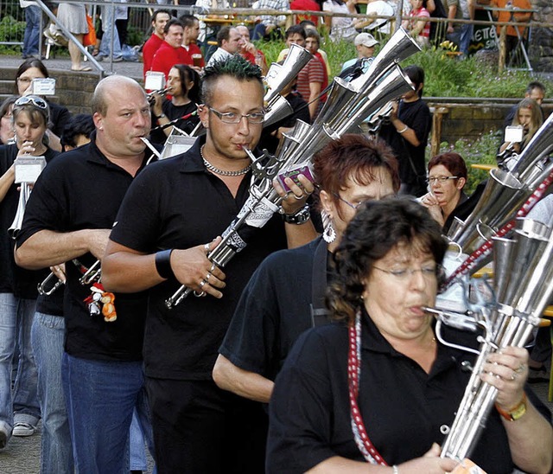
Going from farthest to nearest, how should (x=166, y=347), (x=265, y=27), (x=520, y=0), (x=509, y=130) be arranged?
1. (x=520, y=0)
2. (x=265, y=27)
3. (x=509, y=130)
4. (x=166, y=347)

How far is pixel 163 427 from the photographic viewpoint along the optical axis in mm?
4137

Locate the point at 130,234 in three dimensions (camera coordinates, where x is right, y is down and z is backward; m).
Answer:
(-0.55, -0.01, -4.19)

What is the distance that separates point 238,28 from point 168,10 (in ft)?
11.3

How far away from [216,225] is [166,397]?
671mm

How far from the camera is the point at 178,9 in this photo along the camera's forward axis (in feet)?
49.7

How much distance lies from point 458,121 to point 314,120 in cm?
1147

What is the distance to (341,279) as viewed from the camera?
2.80 metres

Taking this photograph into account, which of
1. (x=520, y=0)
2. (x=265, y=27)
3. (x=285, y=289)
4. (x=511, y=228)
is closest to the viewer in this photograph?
(x=511, y=228)

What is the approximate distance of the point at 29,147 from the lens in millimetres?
6195

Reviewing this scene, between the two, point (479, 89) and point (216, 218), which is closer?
point (216, 218)

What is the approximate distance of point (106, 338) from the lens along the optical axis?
4.74 meters

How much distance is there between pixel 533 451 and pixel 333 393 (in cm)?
52

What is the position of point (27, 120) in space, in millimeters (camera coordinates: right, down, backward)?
(-1425, -664, -6305)

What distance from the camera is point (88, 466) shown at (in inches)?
191

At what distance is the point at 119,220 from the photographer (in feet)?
13.9

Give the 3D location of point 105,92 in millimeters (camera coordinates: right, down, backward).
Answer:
(-771, -650, -4984)

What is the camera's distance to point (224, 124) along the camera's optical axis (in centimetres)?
420

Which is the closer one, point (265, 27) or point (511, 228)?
point (511, 228)

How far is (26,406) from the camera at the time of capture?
7062 mm

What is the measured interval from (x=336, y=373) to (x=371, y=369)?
9 centimetres

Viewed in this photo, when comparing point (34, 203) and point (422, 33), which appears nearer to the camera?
point (34, 203)

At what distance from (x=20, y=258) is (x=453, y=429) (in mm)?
2919
